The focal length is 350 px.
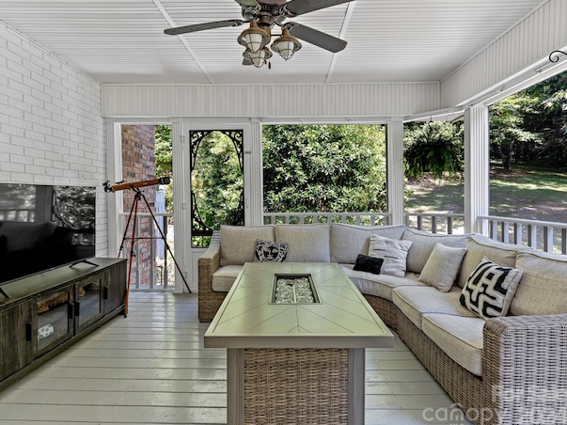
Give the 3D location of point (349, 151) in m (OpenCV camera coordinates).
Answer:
(1.34, -1.23, 7.06)

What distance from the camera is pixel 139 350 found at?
114 inches

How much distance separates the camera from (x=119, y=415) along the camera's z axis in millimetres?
2019

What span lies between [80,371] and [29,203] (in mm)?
1327

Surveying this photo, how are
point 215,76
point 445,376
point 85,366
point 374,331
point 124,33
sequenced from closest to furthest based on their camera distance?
point 374,331, point 445,376, point 85,366, point 124,33, point 215,76

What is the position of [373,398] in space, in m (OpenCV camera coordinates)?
(0.56, 1.15, 2.15)

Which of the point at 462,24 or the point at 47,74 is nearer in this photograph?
the point at 462,24

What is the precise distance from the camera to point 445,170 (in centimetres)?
424

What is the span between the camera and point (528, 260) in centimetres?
230

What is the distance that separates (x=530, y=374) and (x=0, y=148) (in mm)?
3934

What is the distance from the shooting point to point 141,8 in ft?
8.85

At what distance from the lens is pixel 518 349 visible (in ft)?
5.34

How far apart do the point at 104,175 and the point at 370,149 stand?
4854 millimetres

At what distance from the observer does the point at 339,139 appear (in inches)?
280

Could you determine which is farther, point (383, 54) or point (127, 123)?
point (127, 123)

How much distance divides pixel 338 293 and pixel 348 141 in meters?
5.25

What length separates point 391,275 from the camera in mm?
3553

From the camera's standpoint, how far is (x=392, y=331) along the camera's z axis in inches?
126

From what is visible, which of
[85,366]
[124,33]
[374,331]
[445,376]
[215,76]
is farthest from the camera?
[215,76]

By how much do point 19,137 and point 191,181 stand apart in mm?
1893

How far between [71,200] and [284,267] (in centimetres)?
205

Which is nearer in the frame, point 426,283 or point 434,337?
point 434,337

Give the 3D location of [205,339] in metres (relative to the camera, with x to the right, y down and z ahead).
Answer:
(-0.35, 0.57, 1.57)
